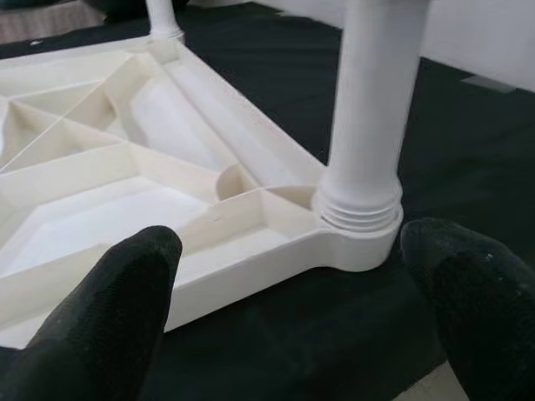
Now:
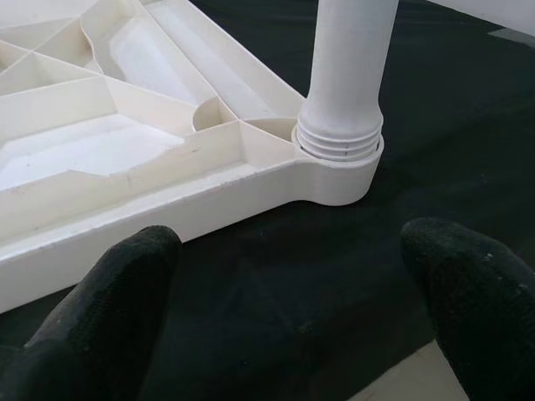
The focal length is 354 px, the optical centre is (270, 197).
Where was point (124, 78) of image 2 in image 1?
[146, 140]
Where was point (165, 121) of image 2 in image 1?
[187, 185]
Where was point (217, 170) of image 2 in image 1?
[239, 236]
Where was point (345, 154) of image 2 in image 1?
[365, 225]
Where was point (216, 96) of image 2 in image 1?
[236, 162]
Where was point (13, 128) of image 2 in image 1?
[43, 194]
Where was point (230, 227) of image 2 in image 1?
[254, 295]
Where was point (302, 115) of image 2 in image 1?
[323, 187]
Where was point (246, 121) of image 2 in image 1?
[267, 189]
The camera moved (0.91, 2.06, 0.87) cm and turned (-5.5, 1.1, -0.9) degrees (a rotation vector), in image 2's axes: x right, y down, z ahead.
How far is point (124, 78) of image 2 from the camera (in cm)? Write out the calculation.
Same point in image 1: (146, 140)
Lens distortion: small
With the camera's turn undone = (146, 140) rotated by (5.5, -1.1, 0.9) degrees = (137, 102)
Parallax in y = 102 - 78 = 24 px
Pixels from centre = 102 - 197 = -95 px
Depth = (focal length × move down - pixels from centre × move ahead) / parallax = (354 × 2.06 - (-95) × 0.87) / 24 = (729.24 - (-82.65)) / 24 = 811.89 / 24 = 33.8 cm
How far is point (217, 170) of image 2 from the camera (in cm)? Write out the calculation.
Same point in image 1: (239, 236)
Lens distortion: small
With the camera's turn undone = (239, 236) rotated by (5.5, -1.1, 0.9) degrees = (232, 201)
Parallax in y = 201 - 170 = 31 px
Pixels from centre = 201 - 197 = 4 px
Depth = (focal length × move down - pixels from centre × move ahead) / parallax = (354 × 2.06 - 4 × 0.87) / 31 = (729.24 - 3.48) / 31 = 725.76 / 31 = 23.4 cm
